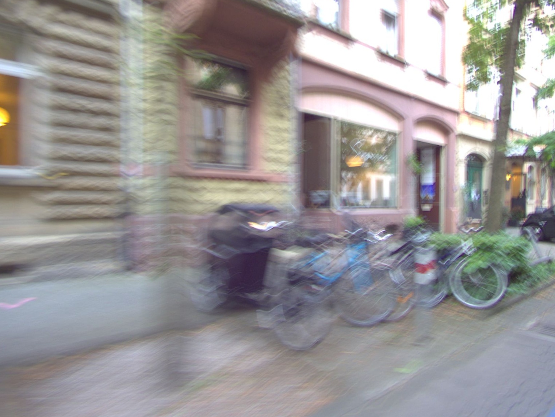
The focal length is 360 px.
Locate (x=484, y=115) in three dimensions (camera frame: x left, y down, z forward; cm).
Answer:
(-837, -362, 1424)

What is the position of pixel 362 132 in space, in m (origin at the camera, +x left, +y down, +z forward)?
(-3.03, -2.58, 12.71)

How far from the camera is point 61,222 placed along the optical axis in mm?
5544

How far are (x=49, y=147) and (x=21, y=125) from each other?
134 cm

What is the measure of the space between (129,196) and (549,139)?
48.5 feet

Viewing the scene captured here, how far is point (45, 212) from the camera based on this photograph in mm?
5393

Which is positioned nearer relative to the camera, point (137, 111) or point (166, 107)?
point (166, 107)

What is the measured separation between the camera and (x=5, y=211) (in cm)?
523

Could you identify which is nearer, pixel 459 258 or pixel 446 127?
pixel 459 258

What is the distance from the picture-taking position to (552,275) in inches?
260

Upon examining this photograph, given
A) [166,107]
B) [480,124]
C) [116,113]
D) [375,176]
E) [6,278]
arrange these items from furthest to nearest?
[480,124] > [375,176] > [116,113] > [6,278] > [166,107]

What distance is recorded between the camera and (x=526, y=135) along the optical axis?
1771cm

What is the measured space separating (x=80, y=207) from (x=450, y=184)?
1222 centimetres

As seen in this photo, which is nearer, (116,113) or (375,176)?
(116,113)

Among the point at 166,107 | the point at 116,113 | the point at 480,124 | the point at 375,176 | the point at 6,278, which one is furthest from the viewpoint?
the point at 480,124

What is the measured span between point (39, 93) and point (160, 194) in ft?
7.24

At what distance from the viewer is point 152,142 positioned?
6.26 m

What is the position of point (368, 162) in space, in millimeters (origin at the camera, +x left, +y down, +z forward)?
(-3220, -1544, 12580)

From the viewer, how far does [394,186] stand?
11528mm

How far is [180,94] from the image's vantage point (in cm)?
287

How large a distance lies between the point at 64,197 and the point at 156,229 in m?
1.42

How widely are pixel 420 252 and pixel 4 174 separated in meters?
6.01

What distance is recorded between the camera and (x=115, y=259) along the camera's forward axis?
596cm
